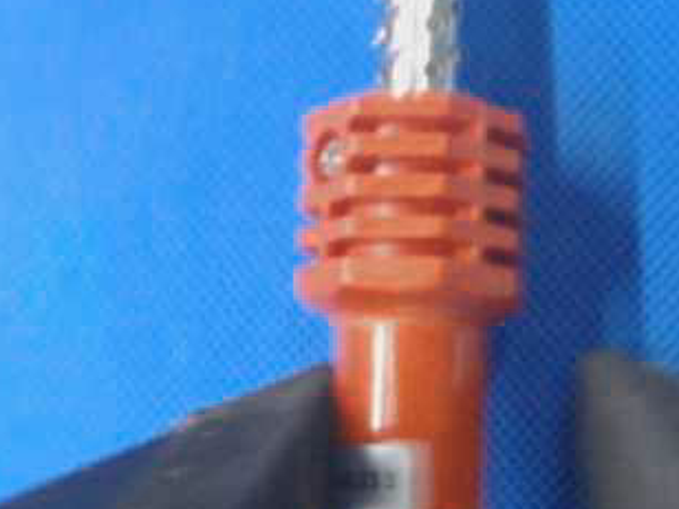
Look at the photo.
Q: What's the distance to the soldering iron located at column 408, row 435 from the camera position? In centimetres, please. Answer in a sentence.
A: The estimated depth of the soldering iron located at column 408, row 435 from the camera is 14.3 centimetres.
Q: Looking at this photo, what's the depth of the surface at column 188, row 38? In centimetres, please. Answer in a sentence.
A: The surface at column 188, row 38 lies at roughly 17.2 centimetres from the camera.
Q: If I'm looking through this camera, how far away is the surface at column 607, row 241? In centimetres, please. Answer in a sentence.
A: The distance from the camera to the surface at column 607, row 241 comes out to 15.6 centimetres.
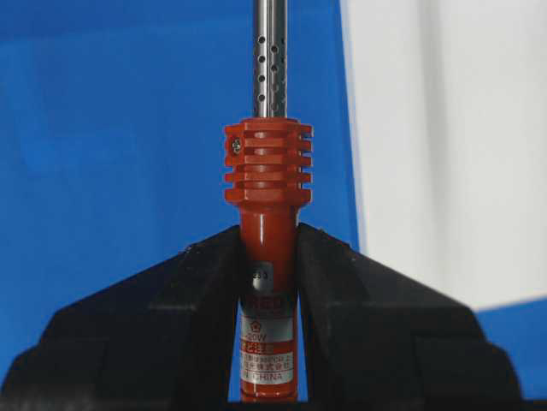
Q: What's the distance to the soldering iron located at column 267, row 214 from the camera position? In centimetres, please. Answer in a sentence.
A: The estimated depth of the soldering iron located at column 267, row 214 from the camera is 14.5 centimetres.
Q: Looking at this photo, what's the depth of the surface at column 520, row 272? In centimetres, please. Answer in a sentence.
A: The surface at column 520, row 272 lies at roughly 37.9 centimetres from the camera.
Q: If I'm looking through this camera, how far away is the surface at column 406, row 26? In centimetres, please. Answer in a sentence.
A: The distance from the camera to the surface at column 406, row 26 comes out to 33.2 centimetres.
